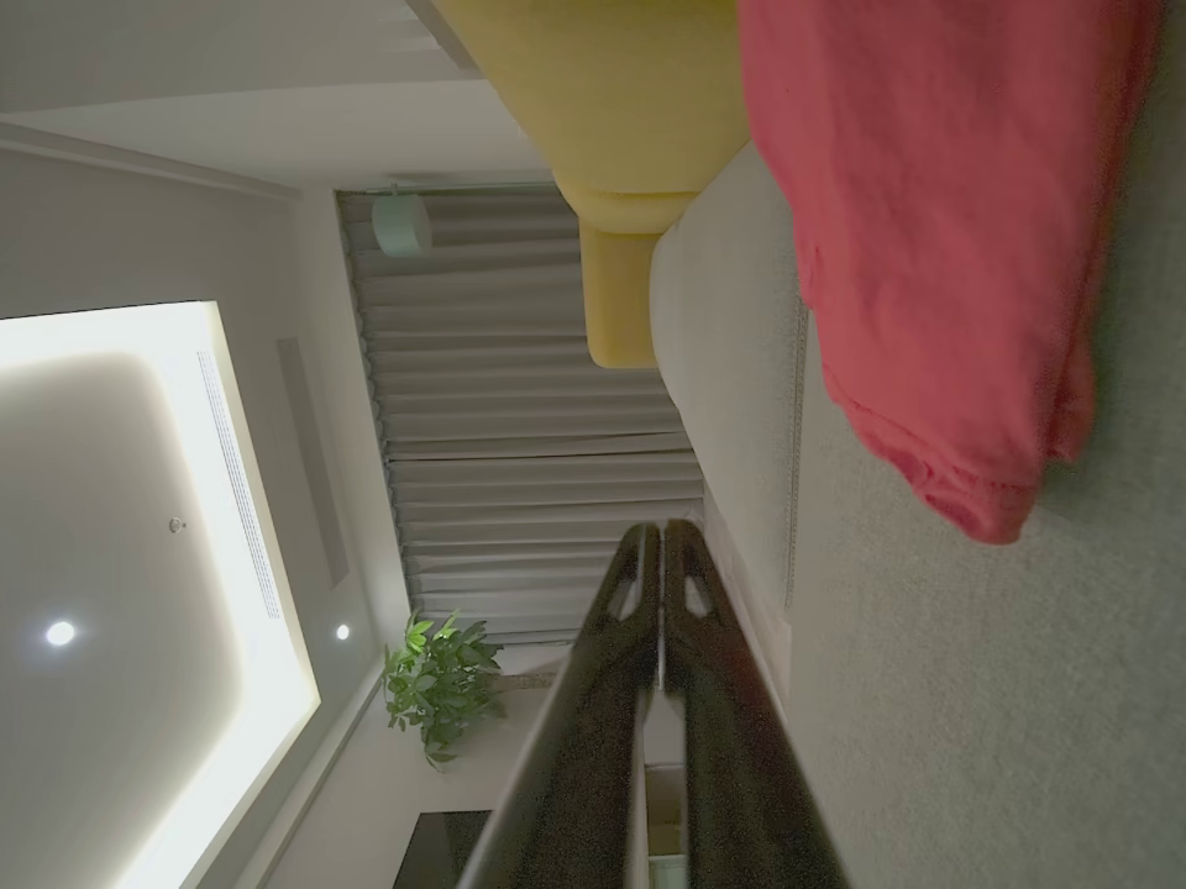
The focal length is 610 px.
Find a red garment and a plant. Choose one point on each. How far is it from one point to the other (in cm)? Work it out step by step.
Red garment: pixel (943, 109), depth ≈ 15.0 cm
Plant: pixel (437, 674), depth ≈ 340.8 cm
Offset in the image plane ≈ 171.1 cm
Depth offset = 340.8 − 15.0 = 325.8 cm
Straight-line distance = √(offset in the image plane² + depth offset²) = √(171.1² + 325.8²) = 368.0 cm
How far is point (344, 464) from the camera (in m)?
3.801
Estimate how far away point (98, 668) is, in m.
2.072
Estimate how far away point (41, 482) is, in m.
1.893
